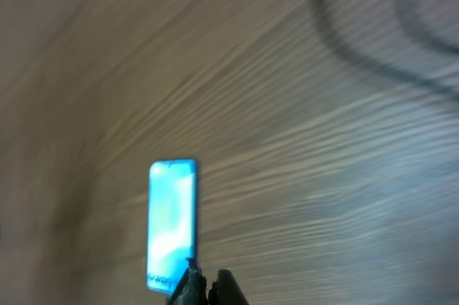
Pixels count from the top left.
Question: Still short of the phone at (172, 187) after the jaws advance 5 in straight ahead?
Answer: Yep

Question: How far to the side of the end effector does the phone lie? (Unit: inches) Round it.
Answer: Estimate: 2 in left.

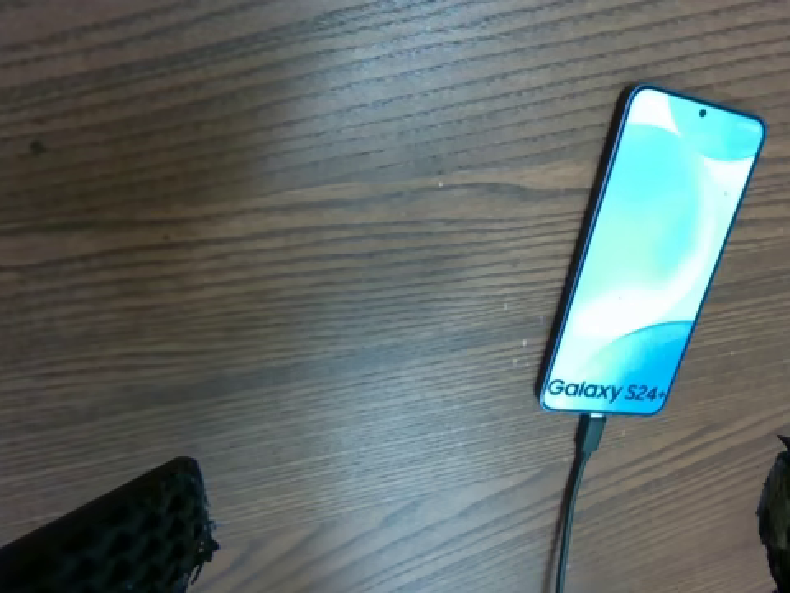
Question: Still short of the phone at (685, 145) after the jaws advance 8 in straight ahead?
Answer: Nope

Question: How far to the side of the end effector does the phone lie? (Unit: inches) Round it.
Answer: Estimate: 4 in right.

